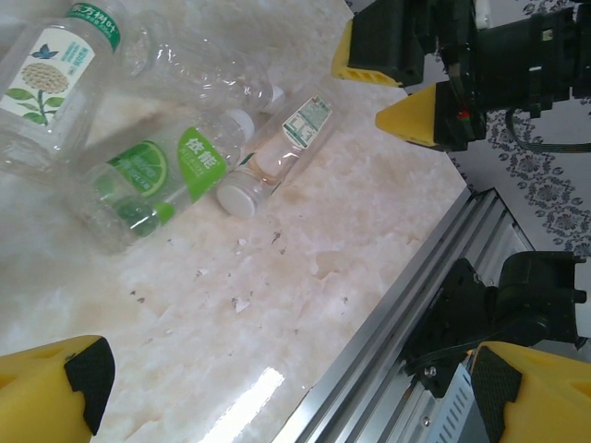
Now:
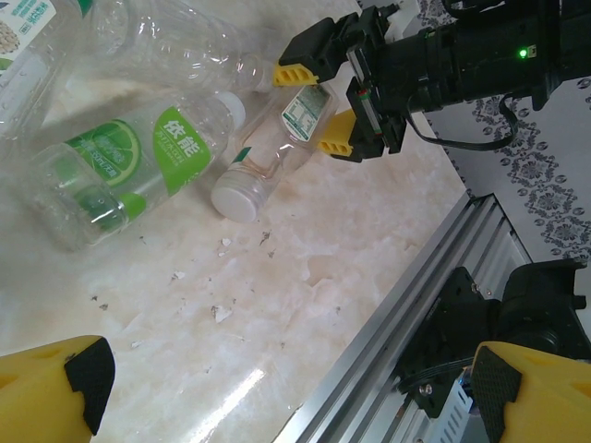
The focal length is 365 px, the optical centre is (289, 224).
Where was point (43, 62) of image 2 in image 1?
[87, 97]
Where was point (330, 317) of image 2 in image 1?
[338, 307]
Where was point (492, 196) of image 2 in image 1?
[493, 190]
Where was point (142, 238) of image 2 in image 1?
[170, 241]
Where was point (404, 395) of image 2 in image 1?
[410, 377]
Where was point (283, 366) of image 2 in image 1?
[297, 351]
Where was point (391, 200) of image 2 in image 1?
[393, 198]
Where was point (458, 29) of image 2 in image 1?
moved
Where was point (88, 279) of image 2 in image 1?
[127, 276]
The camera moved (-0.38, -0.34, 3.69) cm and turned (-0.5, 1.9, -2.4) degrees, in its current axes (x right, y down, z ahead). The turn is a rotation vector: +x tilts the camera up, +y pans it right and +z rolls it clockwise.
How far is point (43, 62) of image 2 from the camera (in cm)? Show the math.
Match in image 1: (87, 97)
Lens distortion: small
Without the rotation = (87, 97) rotated by (0.5, -1.9, 2.4) degrees = (76, 82)
Shift in x = 76 - 43 = 33 px
Pixels from centre = 76 - 289 = -213 px
Depth = (focal length · move right - pixels from centre · move ahead) / shift = (365 · (-0.38) - (-213) · 3.69) / 33 = (-138.7 - (-785.97)) / 33 = 647.27 / 33 = 19.6 cm
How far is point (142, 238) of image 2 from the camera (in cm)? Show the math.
Match in image 1: (170, 241)
Lens distortion: small
Without the rotation = (170, 241) rotated by (0.5, -1.9, 2.4) degrees = (156, 233)
Shift in x = 156 - 142 = 14 px
Pixels from centre = 156 - 289 = -133 px
Depth = (focal length · move right - pixels from centre · move ahead) / shift = (365 · (-0.38) - (-133) · 3.69) / 14 = (-138.7 - (-490.77)) / 14 = 352.07 / 14 = 25.1 cm
